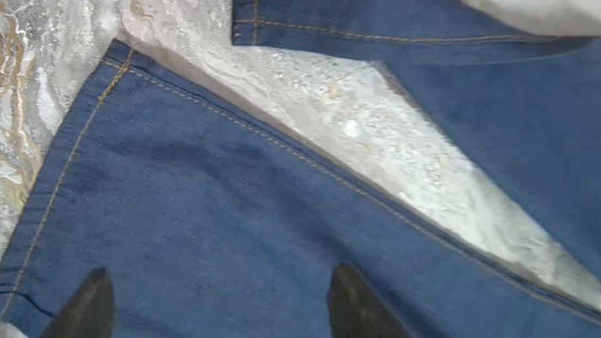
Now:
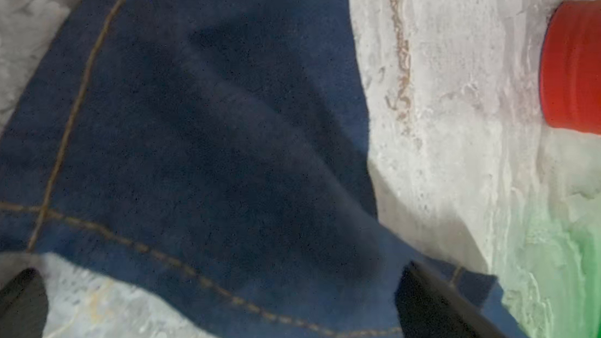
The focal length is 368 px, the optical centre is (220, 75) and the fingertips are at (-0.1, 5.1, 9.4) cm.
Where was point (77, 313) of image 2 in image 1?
[322, 94]
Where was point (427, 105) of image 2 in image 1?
out of view
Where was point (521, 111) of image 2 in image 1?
out of view
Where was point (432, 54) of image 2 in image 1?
out of view
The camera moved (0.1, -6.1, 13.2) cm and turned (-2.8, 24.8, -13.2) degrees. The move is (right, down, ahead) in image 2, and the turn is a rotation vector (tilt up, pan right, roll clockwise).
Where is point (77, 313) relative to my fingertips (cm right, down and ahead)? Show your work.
Match in image 1: (322, 94)
Lens distortion: small
With the camera's turn undone = (322, 94) rotated by (2.8, -24.8, 13.2) degrees = (156, 80)
Shift in y = 80 - 313 = -233 px
Pixels from centre = 80 - 75 = 5 px
Depth = (focal length * move down - pixels from centre * move ahead) / shift = (368 * (-6.1) - 5 * 13.2) / (-233) = (-2244.8 - 66) / (-233) = -2310.8 / (-233) = 9.9 cm
Right of the camera ≈ -3.8 cm
Down from the camera ≈ 6.0 cm
From the fingertips = (right, down, depth) - fingertips = (-3.8, 6.0, 9.9) - (-0.1, 5.1, 9.4) = (-3.7, 0.9, 0.5) cm
If I closed now, would that point be between the fingertips? maybe
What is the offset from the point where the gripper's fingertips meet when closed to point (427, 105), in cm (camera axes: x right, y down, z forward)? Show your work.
Match in image 1: out of view, so can't triangulate
Estimated depth ≈ 19.0 cm
Right of the camera ≈ 10.8 cm
Down from the camera ≈ 1.4 cm
From the fingertips = (right, down, depth) - fingertips = (10.8, 1.4, 19.0) - (-0.1, 5.1, 9.4) = (10.9, -3.7, 9.6) cm
If I closed now, would that point be between the fingertips? no
